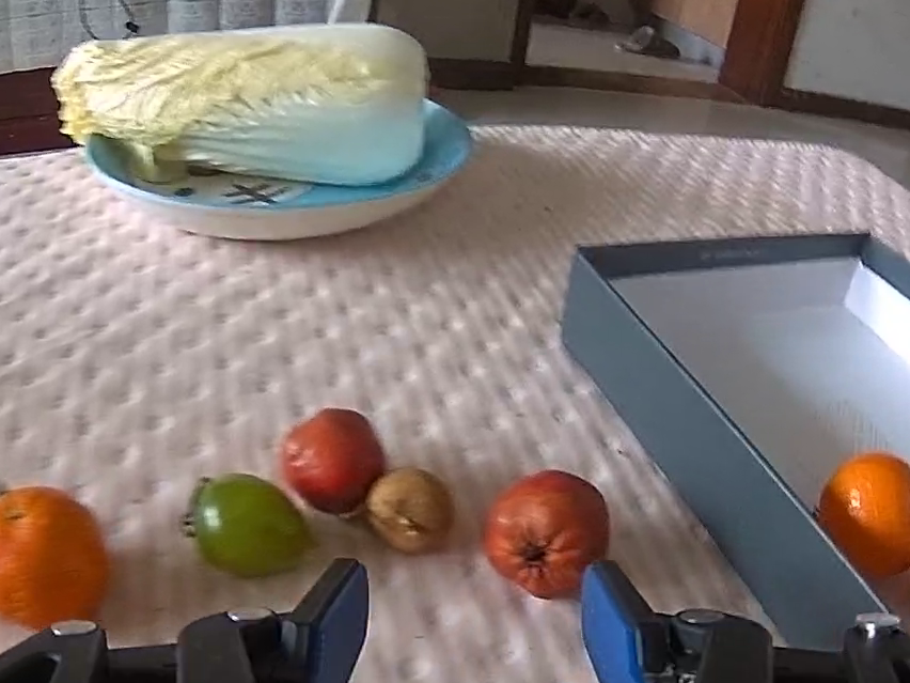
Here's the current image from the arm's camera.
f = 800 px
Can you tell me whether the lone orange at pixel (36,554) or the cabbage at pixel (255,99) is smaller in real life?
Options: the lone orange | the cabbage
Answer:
the lone orange
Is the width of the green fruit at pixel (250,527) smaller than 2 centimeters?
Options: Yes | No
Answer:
No
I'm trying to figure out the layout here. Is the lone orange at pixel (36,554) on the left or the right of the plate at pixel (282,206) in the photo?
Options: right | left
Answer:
left
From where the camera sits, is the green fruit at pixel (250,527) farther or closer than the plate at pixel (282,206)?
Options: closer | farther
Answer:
closer
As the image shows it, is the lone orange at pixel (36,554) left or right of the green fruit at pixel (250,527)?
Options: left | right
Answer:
left
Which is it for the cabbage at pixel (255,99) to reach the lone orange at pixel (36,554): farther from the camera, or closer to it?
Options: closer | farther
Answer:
closer
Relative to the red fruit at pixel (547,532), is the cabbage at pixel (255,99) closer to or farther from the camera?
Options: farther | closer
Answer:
farther
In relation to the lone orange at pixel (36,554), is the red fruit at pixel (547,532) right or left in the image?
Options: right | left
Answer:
right
